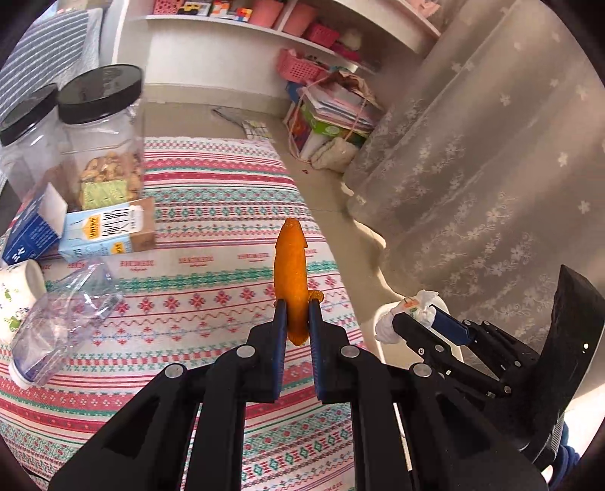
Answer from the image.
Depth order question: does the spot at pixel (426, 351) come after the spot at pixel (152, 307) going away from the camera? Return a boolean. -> false
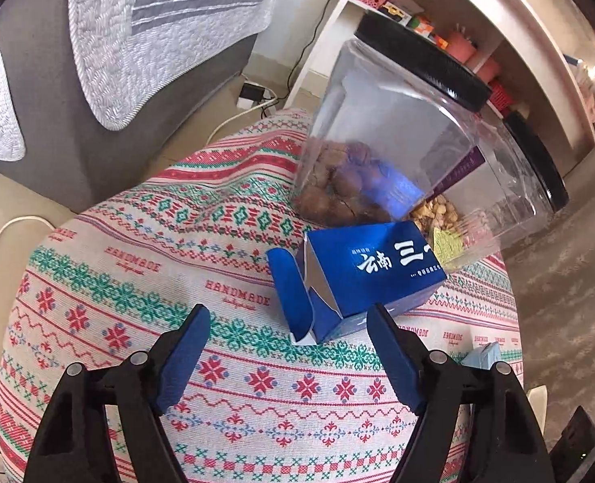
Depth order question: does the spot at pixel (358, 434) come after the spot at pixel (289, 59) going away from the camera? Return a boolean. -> false
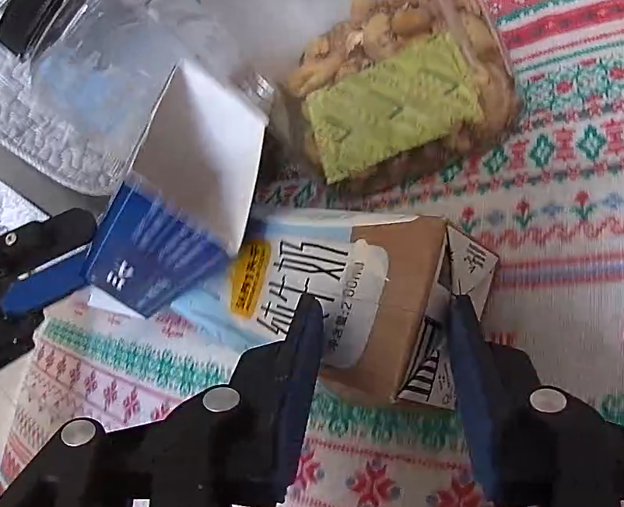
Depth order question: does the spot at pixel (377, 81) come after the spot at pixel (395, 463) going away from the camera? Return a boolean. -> true
